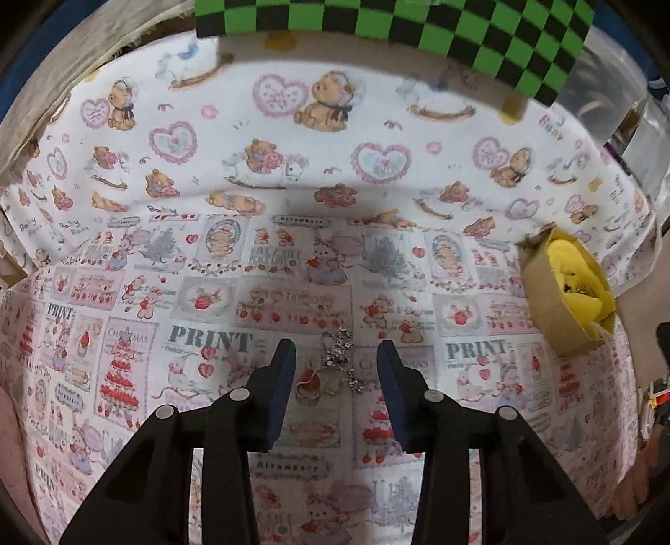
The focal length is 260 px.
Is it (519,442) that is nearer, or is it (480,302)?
(519,442)

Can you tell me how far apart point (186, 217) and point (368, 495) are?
23.3 centimetres

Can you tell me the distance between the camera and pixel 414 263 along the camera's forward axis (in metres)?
0.18

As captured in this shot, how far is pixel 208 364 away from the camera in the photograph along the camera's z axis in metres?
0.13

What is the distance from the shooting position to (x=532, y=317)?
0.569 feet

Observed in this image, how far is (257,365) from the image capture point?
0.432 feet

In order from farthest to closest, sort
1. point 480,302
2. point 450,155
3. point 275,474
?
point 480,302 > point 450,155 > point 275,474

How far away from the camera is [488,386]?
14.0 cm

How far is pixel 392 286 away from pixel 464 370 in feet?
0.25

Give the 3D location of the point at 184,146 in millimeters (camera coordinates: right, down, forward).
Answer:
(-93, -83, 125)

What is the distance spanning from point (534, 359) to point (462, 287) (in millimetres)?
90

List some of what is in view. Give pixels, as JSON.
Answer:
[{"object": "silver chain necklace", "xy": [341, 360]}]

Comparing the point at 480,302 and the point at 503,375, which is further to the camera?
the point at 480,302

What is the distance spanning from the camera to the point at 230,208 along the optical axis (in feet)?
0.60

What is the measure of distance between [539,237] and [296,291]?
0.790 feet

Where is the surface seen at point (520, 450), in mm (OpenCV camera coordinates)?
(55, 50, 48)

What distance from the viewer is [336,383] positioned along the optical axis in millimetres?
135

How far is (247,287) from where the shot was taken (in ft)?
0.51
